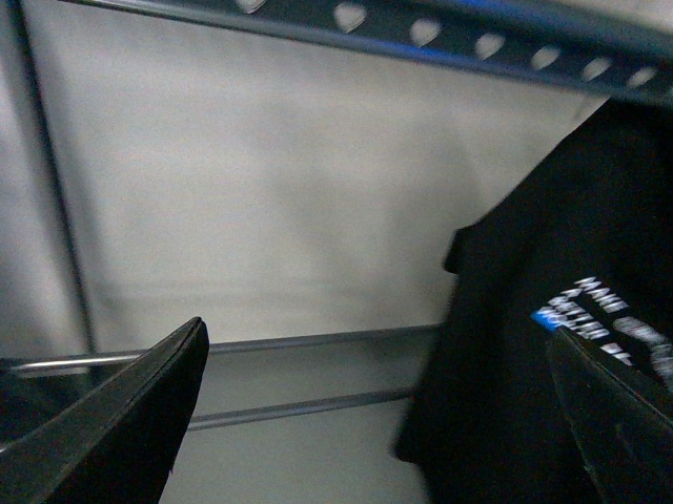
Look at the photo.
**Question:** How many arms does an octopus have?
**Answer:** Eight arms

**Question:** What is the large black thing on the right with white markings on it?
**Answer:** It looks like a piece of black cloth, possibly a garment, with a white print.

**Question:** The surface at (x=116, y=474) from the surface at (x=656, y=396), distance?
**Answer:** Roughly 94 mm.

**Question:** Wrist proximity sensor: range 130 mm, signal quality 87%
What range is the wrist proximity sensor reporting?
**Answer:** 130 mm

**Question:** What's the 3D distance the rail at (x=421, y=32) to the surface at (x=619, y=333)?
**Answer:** Roughly 368 mm.

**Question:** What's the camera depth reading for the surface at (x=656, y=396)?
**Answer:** Its depth is about 75 mm.

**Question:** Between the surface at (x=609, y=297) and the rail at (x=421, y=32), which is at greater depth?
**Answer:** The surface at (x=609, y=297).

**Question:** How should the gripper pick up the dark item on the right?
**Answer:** Pinch a loose edge gently

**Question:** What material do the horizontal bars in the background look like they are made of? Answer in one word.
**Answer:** Metal

